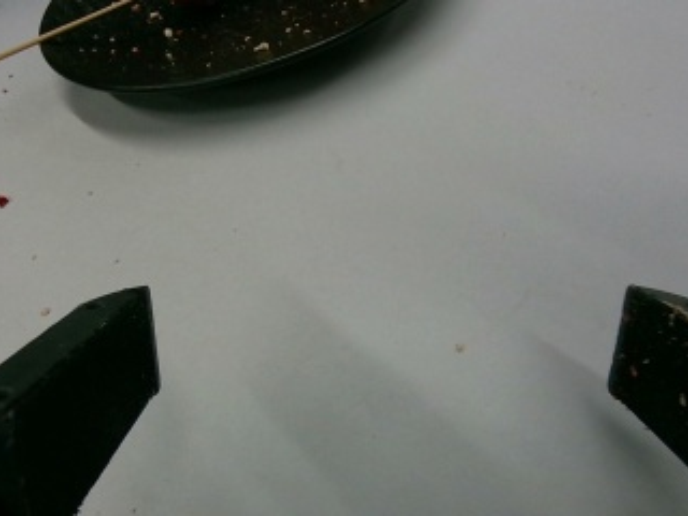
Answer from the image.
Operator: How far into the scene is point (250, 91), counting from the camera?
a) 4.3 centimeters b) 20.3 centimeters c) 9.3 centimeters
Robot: b
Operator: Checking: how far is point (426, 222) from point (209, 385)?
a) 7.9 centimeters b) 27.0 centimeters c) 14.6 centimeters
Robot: a
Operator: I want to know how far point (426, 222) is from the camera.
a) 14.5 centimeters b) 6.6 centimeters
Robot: a
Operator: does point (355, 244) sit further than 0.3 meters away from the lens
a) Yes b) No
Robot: b
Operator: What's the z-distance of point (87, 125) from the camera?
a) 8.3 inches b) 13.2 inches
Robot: a
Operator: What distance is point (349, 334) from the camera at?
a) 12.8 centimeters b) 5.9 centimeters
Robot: a
